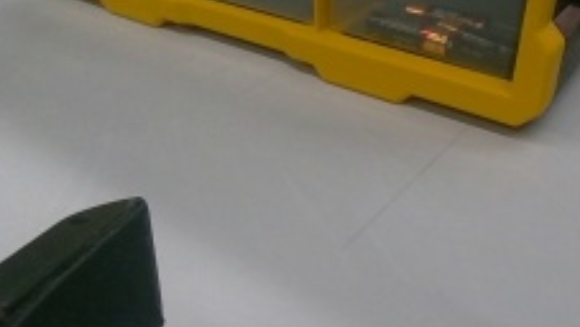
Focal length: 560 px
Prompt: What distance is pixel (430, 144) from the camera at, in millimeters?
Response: about 269 mm

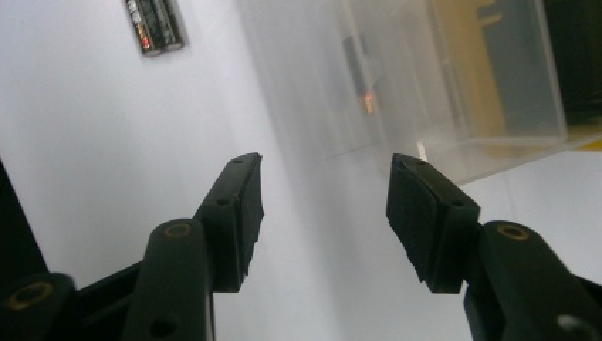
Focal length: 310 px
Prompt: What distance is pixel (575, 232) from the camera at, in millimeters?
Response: about 258 mm

